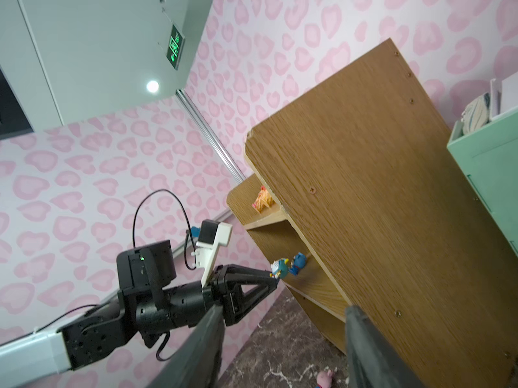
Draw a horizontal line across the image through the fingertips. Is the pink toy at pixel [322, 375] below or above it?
The pink toy at pixel [322, 375] appears below the fingertips in the image.
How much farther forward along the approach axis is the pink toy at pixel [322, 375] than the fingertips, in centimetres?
Around 16 cm to go.
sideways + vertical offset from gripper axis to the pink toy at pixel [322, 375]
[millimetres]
Go 74 mm right and 381 mm down.
